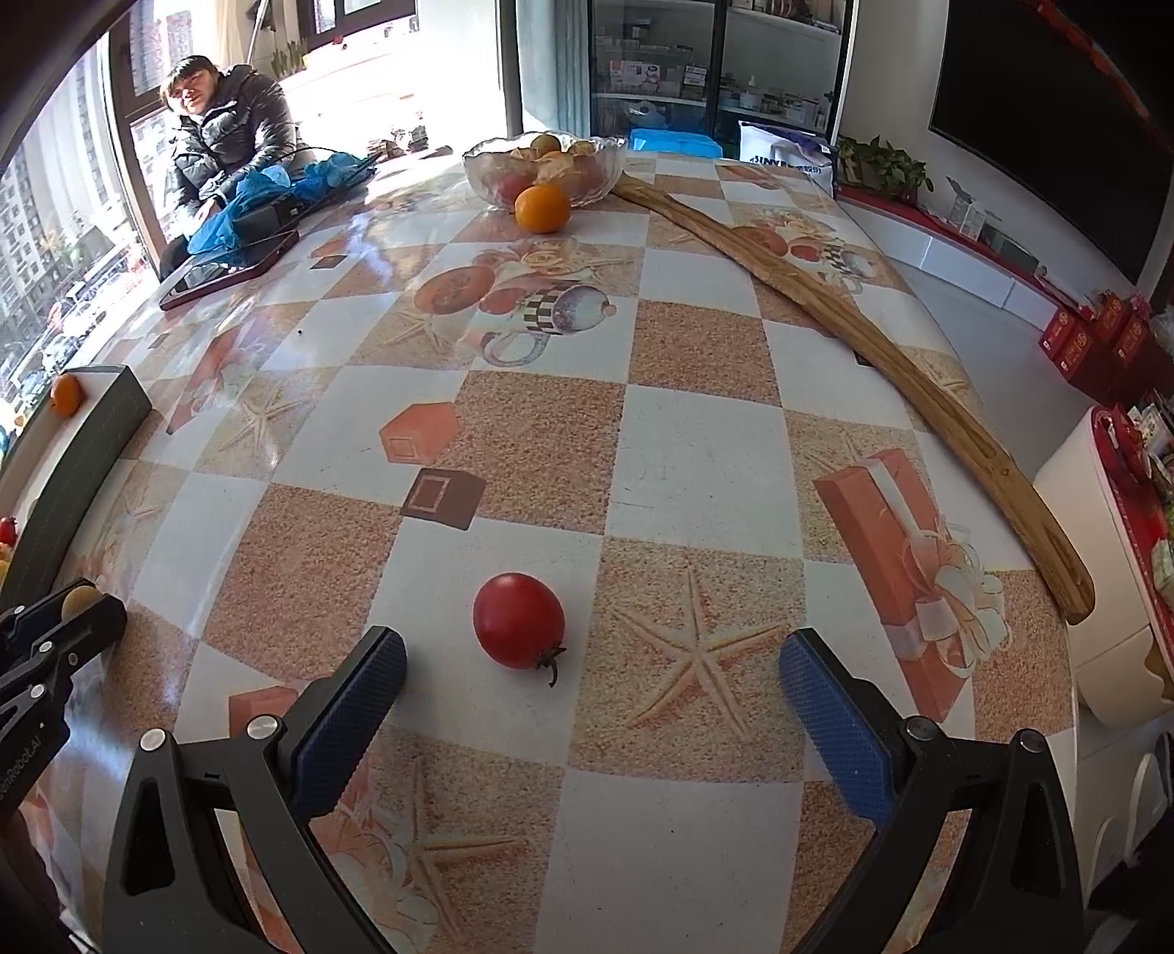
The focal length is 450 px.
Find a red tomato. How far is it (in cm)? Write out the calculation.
Pixel: (519, 624)
Edge pixels: (474, 602), (561, 640)
Size in the image = sqrt((561 - 474)^2 + (640 - 602)^2) = 95 px
True size ≈ 2.3 cm
Depth = focal length * true size / size in the image = 450 * 2.3 / 95 = 10.9 cm
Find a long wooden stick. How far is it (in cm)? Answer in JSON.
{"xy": [752, 260], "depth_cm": 21.8}
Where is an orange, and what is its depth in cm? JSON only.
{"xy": [544, 207], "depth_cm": 23.3}
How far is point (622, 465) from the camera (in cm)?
14.6
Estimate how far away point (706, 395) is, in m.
0.165
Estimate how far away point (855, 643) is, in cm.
11.1
